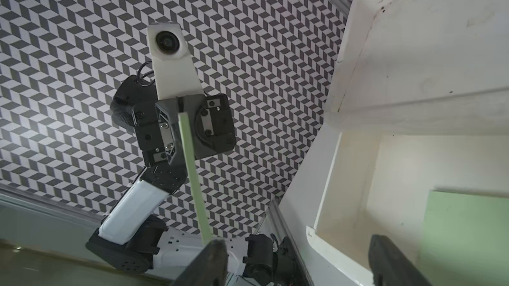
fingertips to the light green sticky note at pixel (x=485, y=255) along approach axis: 0.03 meters.
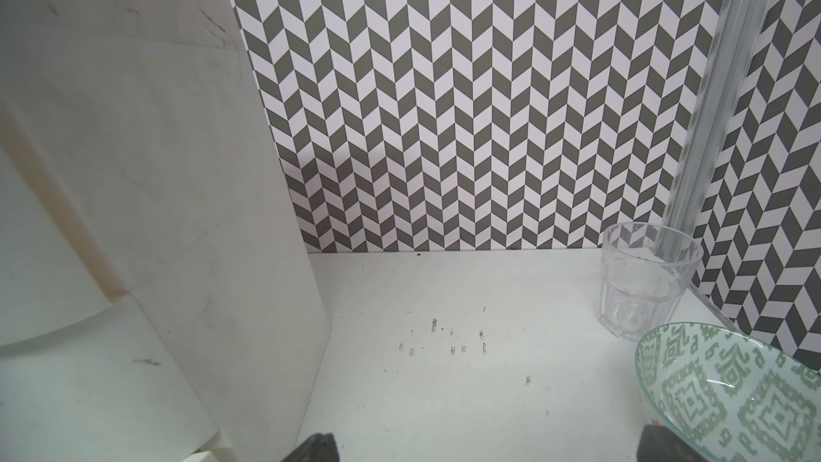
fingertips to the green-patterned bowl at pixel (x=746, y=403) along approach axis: 0.10 meters.
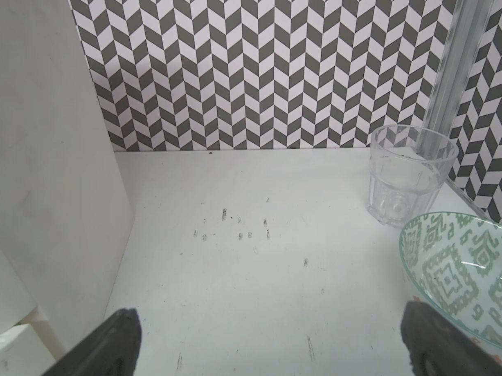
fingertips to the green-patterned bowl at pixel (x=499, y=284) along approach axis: 0.10 meters.
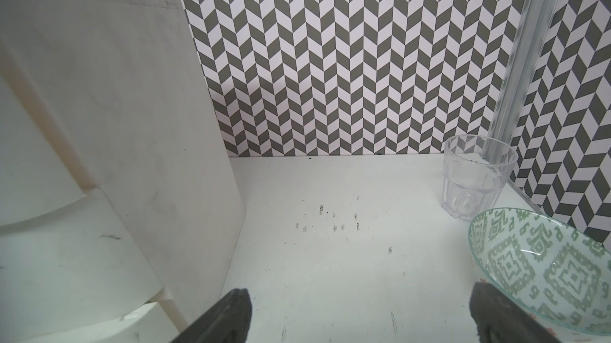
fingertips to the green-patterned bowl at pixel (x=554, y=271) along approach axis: 0.09 meters.
